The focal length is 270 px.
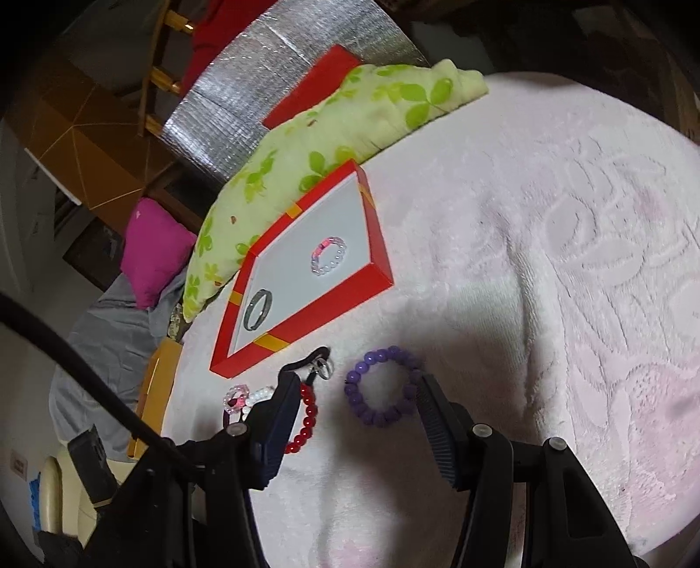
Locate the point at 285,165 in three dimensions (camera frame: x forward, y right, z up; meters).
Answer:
(0.431, -0.127, 0.258)

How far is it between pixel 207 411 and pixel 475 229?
1.355ft

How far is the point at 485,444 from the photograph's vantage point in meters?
0.067

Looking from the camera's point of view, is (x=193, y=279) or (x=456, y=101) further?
(x=193, y=279)

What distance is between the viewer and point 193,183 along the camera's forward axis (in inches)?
38.06

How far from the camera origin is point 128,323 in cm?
75.1

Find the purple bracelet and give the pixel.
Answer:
(382,386)

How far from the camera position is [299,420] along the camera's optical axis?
207 mm

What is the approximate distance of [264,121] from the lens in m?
0.804

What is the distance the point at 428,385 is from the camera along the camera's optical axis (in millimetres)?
105

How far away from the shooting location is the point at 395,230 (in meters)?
0.257

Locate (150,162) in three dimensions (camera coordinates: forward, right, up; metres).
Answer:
(0.799, -0.899, 0.639)

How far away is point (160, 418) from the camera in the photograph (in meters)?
0.513

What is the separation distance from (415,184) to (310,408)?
0.258 m

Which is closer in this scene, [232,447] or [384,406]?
[232,447]

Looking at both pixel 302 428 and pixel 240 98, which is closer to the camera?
pixel 302 428

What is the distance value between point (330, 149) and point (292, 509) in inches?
19.09

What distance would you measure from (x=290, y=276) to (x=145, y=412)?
21.87 inches
